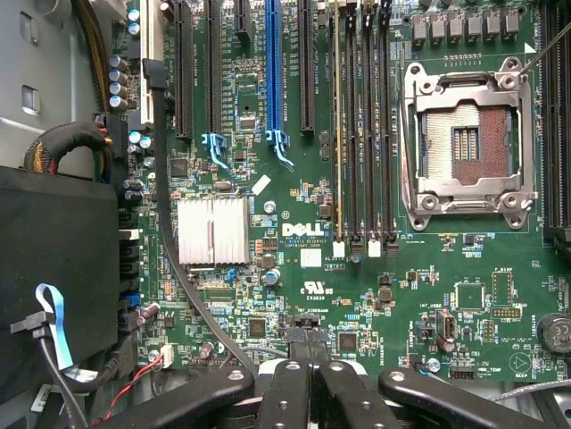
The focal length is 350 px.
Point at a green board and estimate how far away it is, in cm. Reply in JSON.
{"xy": [498, 281], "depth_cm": 20.9}
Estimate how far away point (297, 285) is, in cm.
22.5
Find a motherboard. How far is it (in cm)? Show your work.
Pixel: (366, 179)
Edges: (125, 190), (561, 190)
Size in pixels = 561 − 125 = 436 px
Physical size ≈ 26.8 cm
Distance from the camera = focal length × physical size ÷ size in pixels = 350 × 26.8 ÷ 436 = 21.5 cm
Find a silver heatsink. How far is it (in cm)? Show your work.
Pixel: (212, 225)
Edges: (179, 232), (247, 230)
Size in pixels = √((247 − 179)² + (232 − 230)²) = 68 px
Physical size ≈ 4.5 cm
Distance from the camera = focal length × physical size ÷ size in pixels = 350 × 4.5 ÷ 68 = 23.2 cm
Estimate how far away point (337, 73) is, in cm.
20.6
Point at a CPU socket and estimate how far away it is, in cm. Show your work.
Pixel: (467, 143)
Edges: (463, 72), (470, 214)
Size in pixels = √((470 − 463)² + (214 − 72)²) = 142 px
Physical size ≈ 8.4 cm
Distance from the camera = focal length × physical size ÷ size in pixels = 350 × 8.4 ÷ 142 = 20.7 cm
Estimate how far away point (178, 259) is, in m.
0.230
